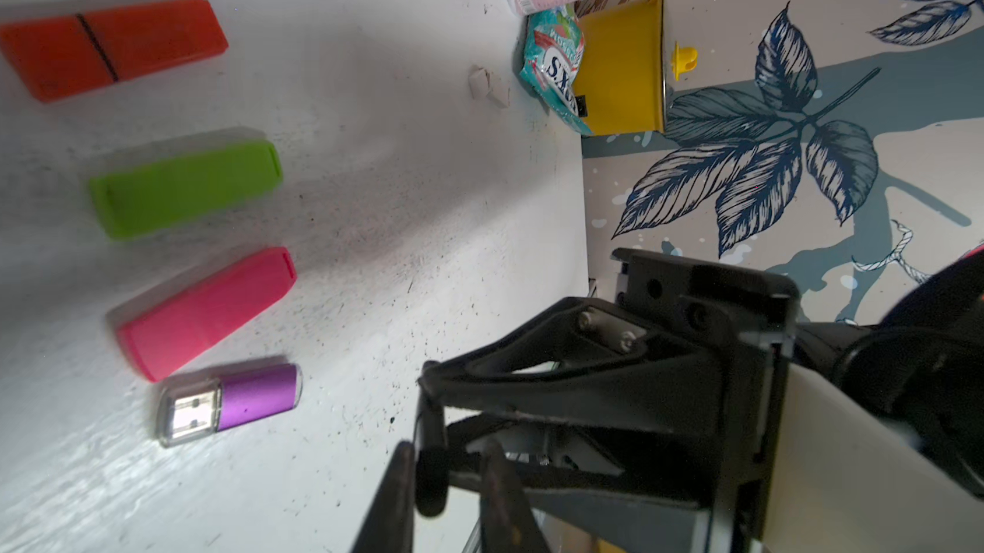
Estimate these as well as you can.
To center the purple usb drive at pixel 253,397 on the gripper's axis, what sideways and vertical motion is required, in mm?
Left by 71 mm and down by 26 mm.
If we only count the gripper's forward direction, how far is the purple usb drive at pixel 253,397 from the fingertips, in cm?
4.0 cm.
